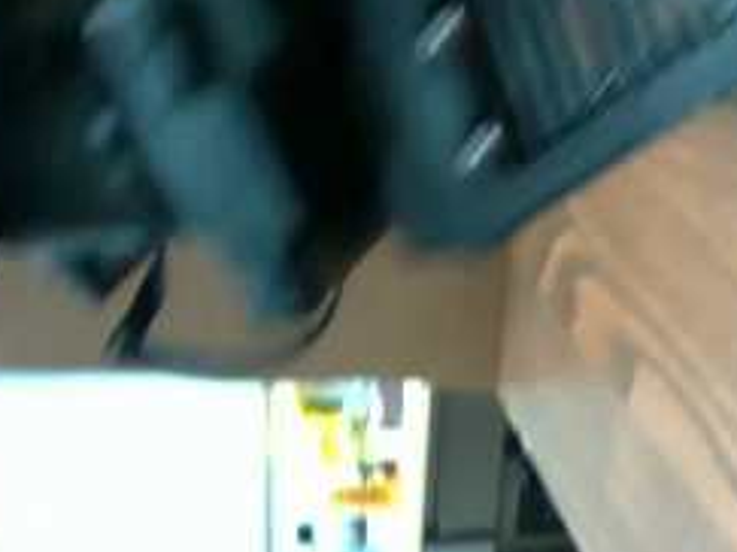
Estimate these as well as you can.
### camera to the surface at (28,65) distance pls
Around 0.7 feet

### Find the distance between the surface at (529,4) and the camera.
Around 0.5 feet

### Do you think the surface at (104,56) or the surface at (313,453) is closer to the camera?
The surface at (104,56)

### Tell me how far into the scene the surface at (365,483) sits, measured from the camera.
Around 7.8 feet

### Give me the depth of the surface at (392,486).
Around 7.8 feet

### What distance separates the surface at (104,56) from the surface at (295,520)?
Around 7.7 feet

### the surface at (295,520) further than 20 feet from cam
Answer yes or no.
No

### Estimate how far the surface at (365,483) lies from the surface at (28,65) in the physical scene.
Around 7.3 feet

